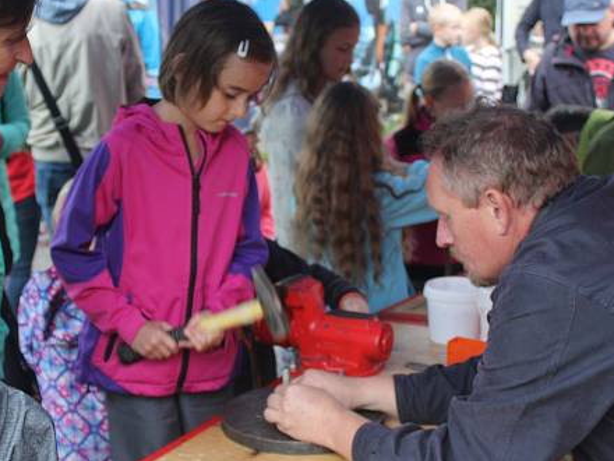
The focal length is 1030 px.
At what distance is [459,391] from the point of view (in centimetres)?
228

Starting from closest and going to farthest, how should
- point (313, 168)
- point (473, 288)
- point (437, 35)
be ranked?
point (473, 288) → point (313, 168) → point (437, 35)

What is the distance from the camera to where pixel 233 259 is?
2.73 metres

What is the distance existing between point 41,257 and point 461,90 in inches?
143

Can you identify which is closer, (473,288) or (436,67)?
(473,288)

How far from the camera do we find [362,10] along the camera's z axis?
11.9 metres

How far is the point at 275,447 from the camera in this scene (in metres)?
2.16

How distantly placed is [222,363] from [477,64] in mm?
6840

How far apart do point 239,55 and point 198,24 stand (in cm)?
14

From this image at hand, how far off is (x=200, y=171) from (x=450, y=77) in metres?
2.23

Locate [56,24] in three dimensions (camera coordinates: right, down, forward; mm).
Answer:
(-1278, -1050, 5210)

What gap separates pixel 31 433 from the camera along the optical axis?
1386 millimetres

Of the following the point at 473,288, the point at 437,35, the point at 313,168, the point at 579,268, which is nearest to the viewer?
the point at 579,268

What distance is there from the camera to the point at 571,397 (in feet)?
5.89

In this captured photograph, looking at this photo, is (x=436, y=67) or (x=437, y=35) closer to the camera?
(x=436, y=67)

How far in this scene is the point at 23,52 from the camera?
1.98 m

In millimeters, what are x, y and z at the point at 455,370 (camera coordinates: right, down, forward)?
(333, 315, 2334)

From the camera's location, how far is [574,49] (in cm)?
627

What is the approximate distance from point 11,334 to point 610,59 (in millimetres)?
4866

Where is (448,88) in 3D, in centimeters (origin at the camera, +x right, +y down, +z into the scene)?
(62, -62, 457)

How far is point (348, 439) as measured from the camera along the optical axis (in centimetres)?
208

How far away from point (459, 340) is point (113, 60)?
3.22 m

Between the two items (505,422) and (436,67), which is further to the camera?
(436,67)
